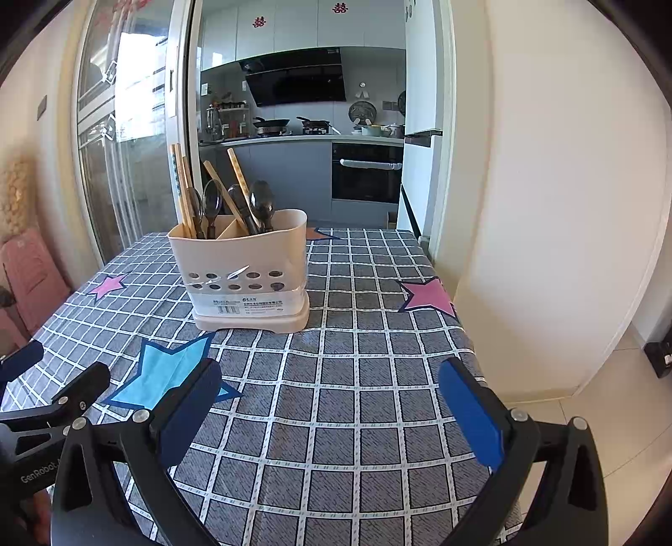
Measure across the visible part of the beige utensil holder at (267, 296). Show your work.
Physical size ≈ 12.7 cm
Edge pixels: (237, 222), (239, 327)
Apparent size = √((239 − 237)² + (327 − 222)²) = 105 px
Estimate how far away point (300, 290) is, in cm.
28.9
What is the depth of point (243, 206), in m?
0.300
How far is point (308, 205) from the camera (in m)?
2.019
